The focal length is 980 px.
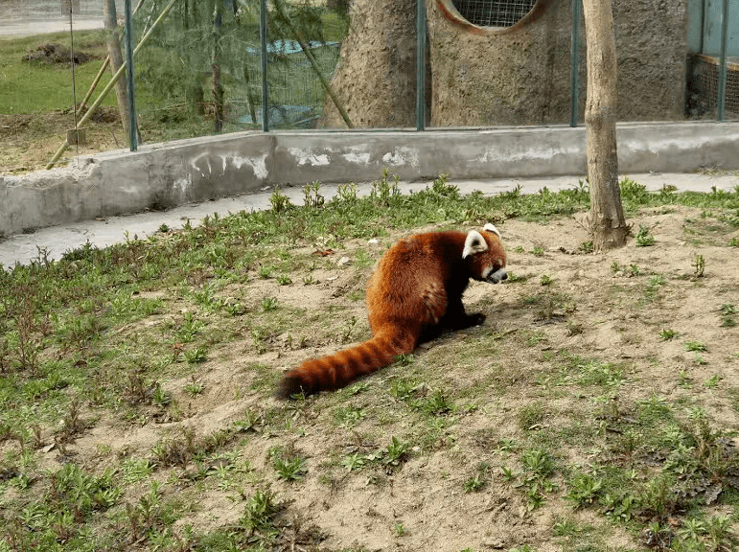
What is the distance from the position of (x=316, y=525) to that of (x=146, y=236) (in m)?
6.57

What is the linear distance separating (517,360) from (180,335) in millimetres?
2911

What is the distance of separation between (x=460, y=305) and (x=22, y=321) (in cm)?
379

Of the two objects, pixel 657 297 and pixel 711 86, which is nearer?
pixel 657 297

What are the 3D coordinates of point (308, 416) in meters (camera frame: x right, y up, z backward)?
(-0.40, -0.91, -6.32)

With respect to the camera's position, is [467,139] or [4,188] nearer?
[4,188]

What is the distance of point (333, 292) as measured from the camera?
347 inches

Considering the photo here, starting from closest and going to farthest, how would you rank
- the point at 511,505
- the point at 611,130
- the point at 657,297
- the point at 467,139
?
1. the point at 511,505
2. the point at 657,297
3. the point at 611,130
4. the point at 467,139

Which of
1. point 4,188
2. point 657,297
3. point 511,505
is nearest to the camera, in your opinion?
point 511,505

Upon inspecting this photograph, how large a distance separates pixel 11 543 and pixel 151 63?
8199 mm

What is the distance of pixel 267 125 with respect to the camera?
1362 centimetres

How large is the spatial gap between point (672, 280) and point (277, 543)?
13.4ft

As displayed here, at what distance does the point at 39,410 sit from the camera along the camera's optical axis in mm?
6996

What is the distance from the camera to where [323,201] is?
11969 mm

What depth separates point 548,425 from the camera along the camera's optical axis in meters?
5.71

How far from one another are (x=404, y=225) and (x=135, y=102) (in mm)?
4063

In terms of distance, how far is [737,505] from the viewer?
4852 mm

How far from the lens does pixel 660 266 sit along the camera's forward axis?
8.12m

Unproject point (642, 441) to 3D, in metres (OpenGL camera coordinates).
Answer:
(1.51, -0.92, -5.43)

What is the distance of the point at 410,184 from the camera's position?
1331cm

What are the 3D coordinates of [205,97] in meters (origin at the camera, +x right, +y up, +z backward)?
(-2.17, 2.37, -12.98)

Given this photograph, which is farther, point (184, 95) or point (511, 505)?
point (184, 95)

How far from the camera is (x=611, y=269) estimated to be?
26.9ft
